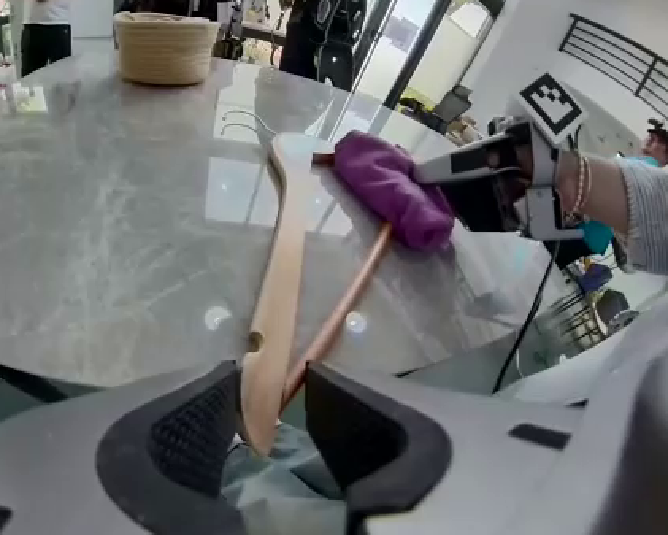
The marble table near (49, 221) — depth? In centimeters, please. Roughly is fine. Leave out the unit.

8

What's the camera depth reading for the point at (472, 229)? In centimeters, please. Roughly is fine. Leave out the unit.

28

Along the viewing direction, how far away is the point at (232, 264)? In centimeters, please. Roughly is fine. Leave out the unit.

13

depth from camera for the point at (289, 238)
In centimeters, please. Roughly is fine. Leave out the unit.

15

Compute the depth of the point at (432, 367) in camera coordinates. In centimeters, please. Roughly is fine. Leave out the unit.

17

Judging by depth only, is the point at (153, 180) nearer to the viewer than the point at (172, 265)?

no

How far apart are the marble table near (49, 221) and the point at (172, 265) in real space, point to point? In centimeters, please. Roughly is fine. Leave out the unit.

9

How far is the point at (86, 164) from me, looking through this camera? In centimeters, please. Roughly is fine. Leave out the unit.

11

